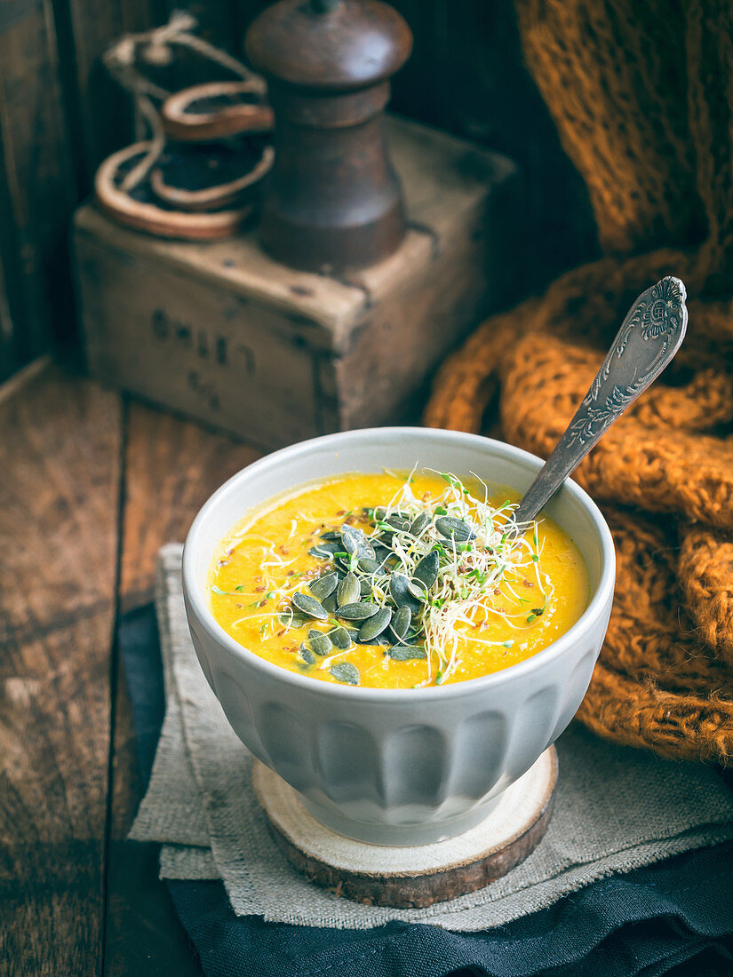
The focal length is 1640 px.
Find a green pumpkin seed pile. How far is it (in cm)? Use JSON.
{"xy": [408, 580], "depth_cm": 52.8}
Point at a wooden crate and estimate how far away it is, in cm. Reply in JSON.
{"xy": [298, 318], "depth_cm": 70.3}
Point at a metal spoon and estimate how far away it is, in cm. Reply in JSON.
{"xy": [616, 384], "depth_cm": 54.7}
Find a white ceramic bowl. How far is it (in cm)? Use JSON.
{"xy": [411, 726], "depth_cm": 48.7}
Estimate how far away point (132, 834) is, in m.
0.577
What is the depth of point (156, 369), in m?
0.790
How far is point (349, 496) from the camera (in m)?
0.576
